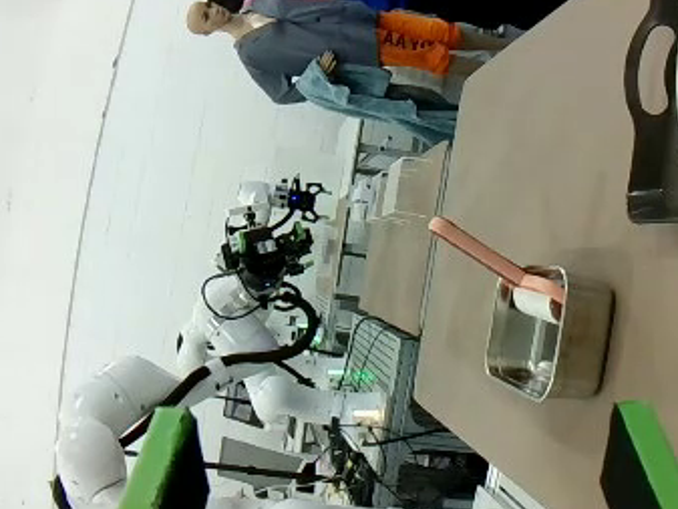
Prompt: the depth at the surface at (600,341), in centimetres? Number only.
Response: 62.7

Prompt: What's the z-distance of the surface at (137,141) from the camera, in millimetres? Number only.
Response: 4697

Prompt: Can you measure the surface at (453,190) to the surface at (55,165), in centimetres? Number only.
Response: 399.8

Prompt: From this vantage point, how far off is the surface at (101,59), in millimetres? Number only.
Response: 4620

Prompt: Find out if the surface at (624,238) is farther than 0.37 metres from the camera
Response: Yes

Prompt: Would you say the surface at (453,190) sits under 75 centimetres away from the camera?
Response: No

